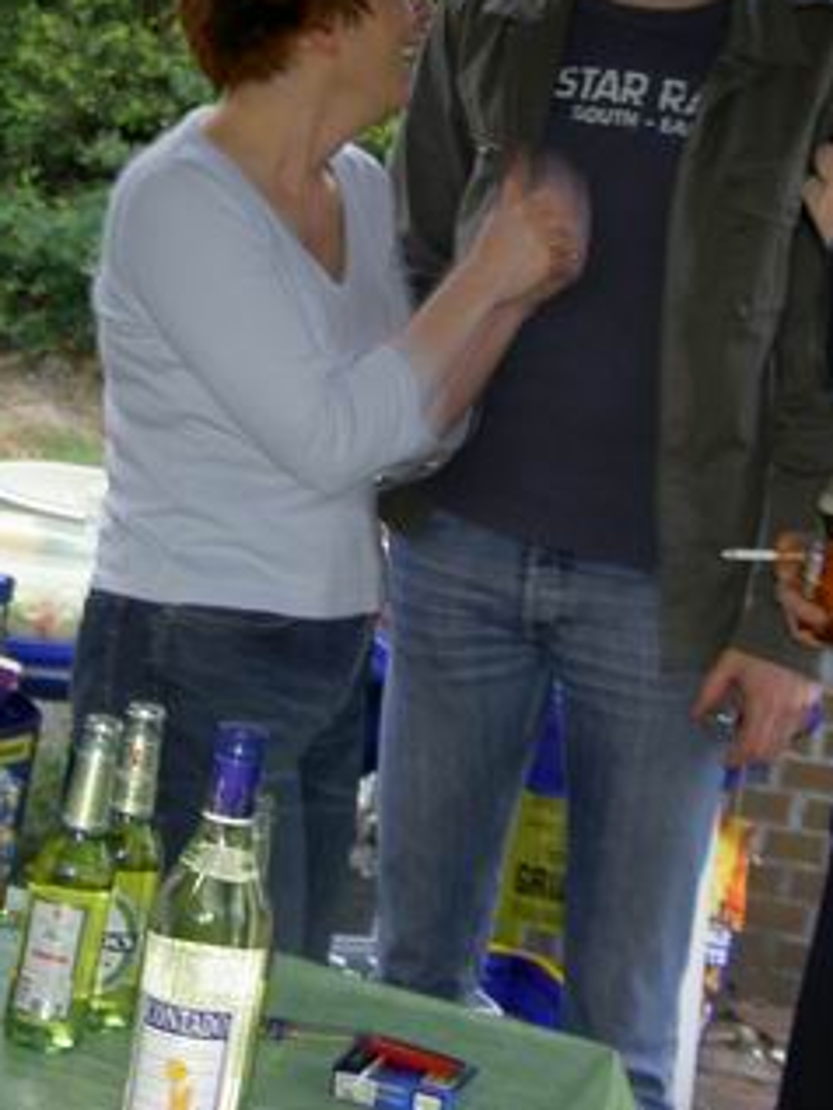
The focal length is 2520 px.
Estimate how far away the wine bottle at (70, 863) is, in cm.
178.6
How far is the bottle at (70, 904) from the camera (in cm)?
178.6
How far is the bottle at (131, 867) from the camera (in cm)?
184.1
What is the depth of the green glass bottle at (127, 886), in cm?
184.1
